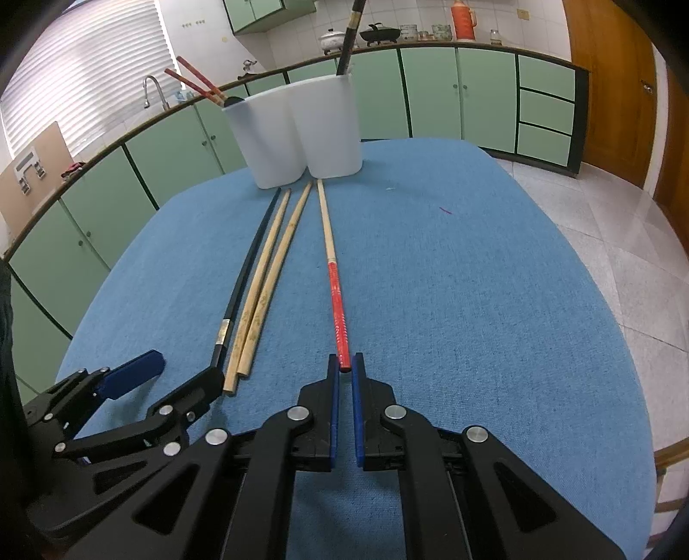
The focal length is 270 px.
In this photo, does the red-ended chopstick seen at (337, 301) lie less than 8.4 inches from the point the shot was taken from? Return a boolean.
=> true
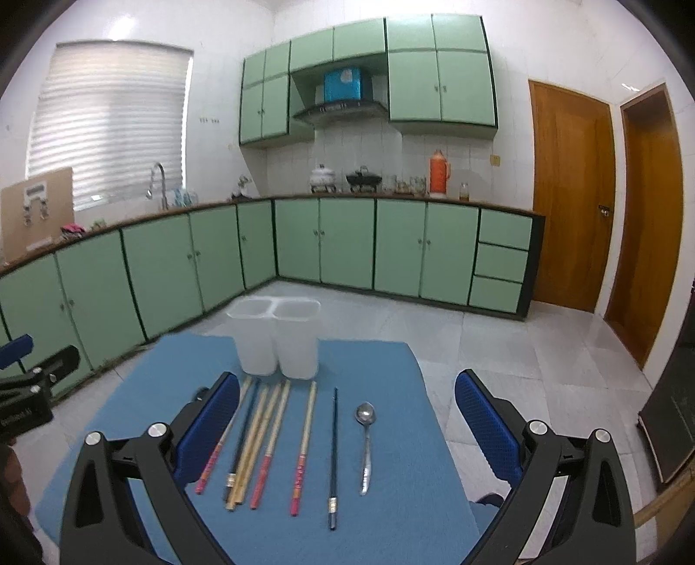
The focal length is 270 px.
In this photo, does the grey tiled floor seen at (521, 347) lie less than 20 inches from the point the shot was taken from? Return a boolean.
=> false
